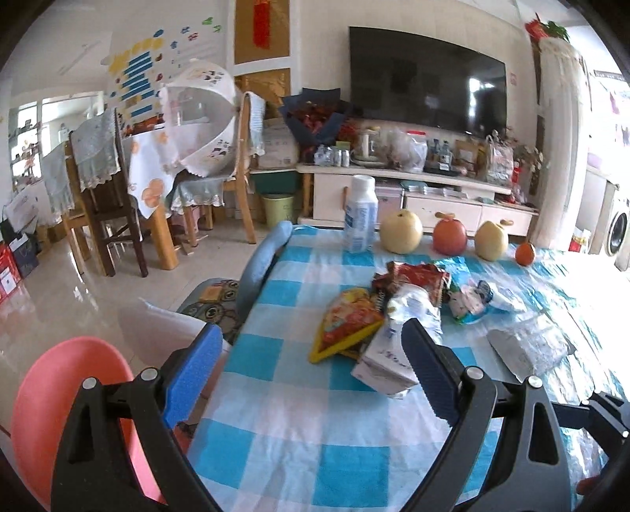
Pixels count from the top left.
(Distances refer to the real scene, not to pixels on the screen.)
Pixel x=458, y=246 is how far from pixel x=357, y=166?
1041 mm

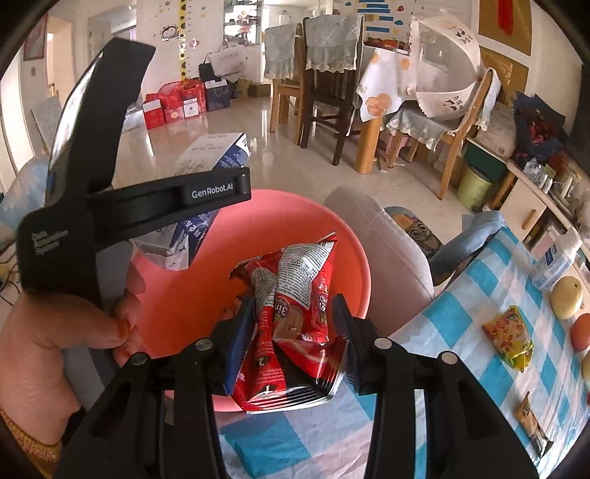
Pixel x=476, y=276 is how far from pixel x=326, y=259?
263 mm

